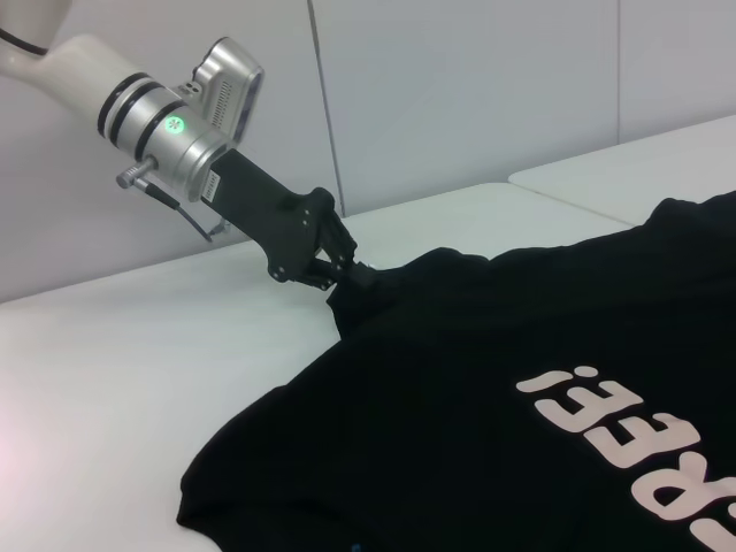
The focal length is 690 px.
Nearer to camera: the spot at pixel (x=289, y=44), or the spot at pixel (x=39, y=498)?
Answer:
the spot at pixel (x=39, y=498)
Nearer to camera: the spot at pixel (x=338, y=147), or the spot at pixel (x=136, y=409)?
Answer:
the spot at pixel (x=136, y=409)
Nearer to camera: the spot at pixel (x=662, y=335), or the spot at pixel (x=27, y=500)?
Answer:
the spot at pixel (x=27, y=500)
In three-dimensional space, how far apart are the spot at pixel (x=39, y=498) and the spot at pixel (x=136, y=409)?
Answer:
3.5 inches
